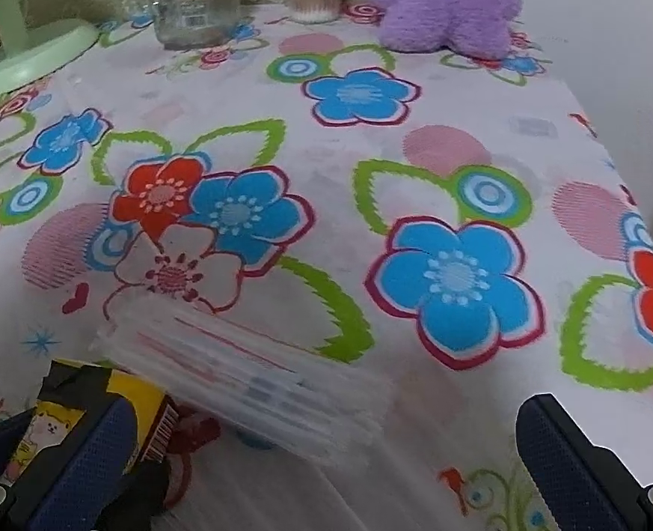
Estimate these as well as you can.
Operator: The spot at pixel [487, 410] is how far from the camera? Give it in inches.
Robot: 6.3in
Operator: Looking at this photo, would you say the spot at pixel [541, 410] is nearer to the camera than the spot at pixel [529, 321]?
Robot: Yes
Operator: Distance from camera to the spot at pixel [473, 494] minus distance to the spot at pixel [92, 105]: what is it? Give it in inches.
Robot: -7.5in
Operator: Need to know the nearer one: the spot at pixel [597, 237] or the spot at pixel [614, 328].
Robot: The spot at pixel [614, 328]
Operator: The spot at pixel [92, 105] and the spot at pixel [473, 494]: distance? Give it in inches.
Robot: 14.7in
